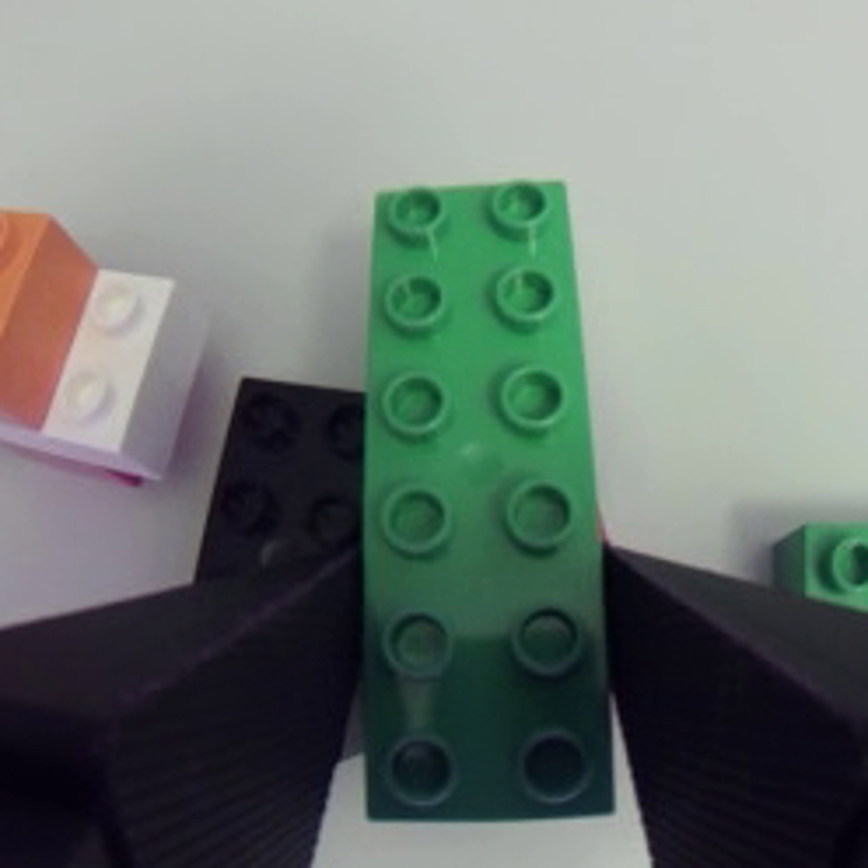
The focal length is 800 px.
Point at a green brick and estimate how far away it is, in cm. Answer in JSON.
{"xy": [481, 547], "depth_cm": 9.9}
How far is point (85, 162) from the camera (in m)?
0.188
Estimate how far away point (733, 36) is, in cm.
19.1
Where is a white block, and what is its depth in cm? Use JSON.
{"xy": [110, 428], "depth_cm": 11.8}
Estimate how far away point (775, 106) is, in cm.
18.1
